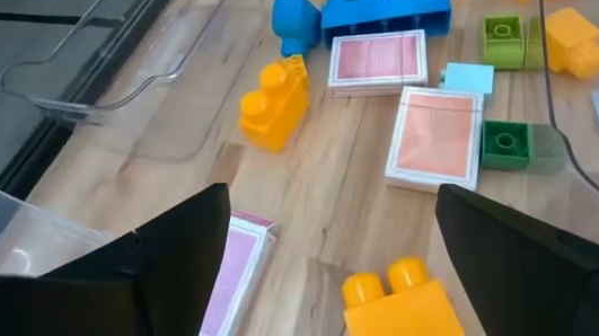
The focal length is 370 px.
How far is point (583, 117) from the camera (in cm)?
29.0
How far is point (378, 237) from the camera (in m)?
0.28
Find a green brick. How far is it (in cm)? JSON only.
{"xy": [503, 44], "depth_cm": 32.4}
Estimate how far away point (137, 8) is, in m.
0.51
